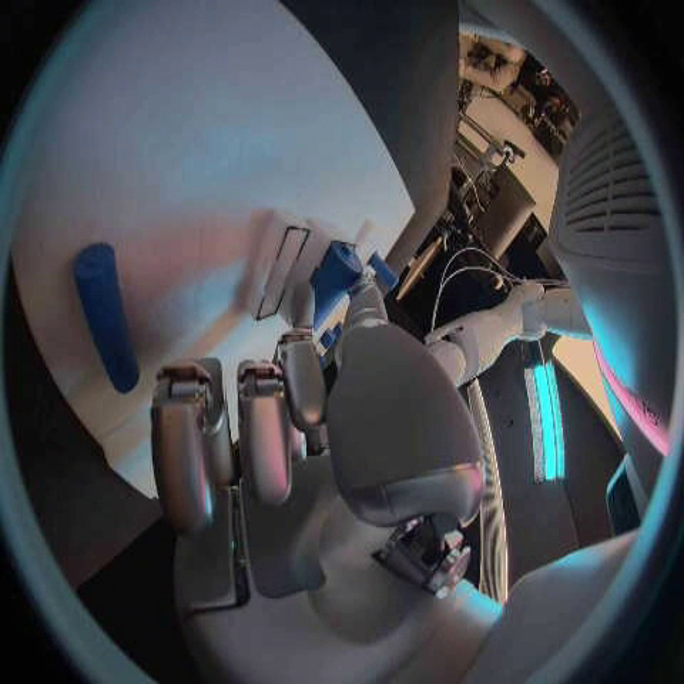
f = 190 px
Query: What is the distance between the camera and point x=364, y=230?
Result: Roughly 17.6 centimetres
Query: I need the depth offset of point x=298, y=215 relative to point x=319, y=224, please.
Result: Roughly -2.0 centimetres
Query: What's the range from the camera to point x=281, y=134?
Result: Roughly 5.9 centimetres
